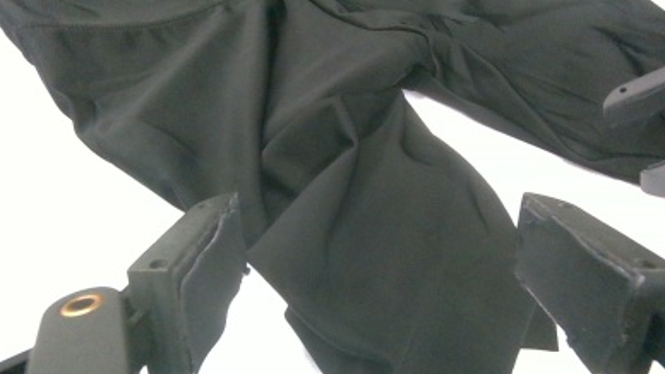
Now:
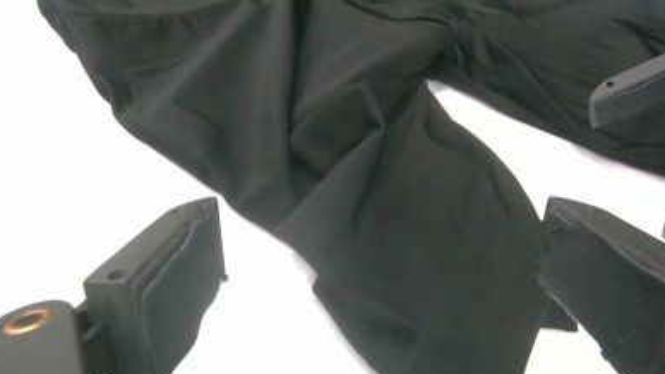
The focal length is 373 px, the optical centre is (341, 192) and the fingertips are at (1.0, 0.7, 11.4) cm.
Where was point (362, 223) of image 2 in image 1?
[335, 245]
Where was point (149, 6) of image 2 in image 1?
[116, 16]
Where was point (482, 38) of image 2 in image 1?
[460, 48]
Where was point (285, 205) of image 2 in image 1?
[256, 227]
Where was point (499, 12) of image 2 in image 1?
[478, 21]
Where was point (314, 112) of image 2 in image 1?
[286, 128]
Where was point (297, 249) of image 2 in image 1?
[267, 276]
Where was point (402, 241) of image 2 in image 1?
[378, 262]
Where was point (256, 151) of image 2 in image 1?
[225, 170]
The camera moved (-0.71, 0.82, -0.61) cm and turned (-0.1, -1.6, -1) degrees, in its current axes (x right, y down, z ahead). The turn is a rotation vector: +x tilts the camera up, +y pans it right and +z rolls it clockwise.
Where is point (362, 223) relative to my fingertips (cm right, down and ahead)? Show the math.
Same point in image 1: (335, 245)
Lens distortion: small
Without the rotation = (335, 245) rotated by (0.1, 1.6, 1) degrees = (344, 244)
Shift in y = 244 - 223 = 21 px
Pixels from centre = 244 - 192 = 52 px
Depth = (focal length * move down - pixels from centre * move ahead) / shift = (373 * 0.82 - 52 * (-0.61)) / 21 = (305.86 - (-31.72)) / 21 = 337.58 / 21 = 16.1 cm
Right of the camera = (x - centre x) * depth / focal length = (362 - 341) * 16.1 / 373 = 0.9 cm
Down from the camera = (y - centre y) * depth / focal length = (223 - 192) * 16.1 / 373 = 1.3 cm
From the fingertips = (right, down, depth) - fingertips = (0.9, 1.3, 16.1) - (1.0, 0.7, 11.4) = (-0.1, 0.6, 4.7) cm
Is that point where the fingertips would close? no
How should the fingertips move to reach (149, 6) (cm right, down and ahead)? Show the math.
Same point in image 1: (116, 16)
Lens distortion: small, but the shift is too small to rely on once the turn is undone
Estimated depth: about 23.7 cm
Right of the camera: about -12.3 cm
Down from the camera: about -12.0 cm
From the fingertips = (right, down, depth) - fingertips = (-12.3, -12.0, 23.7) - (1.0, 0.7, 11.4) = (-13.3, -12.7, 12.3) cm
Is that point where the fingertips would close? no
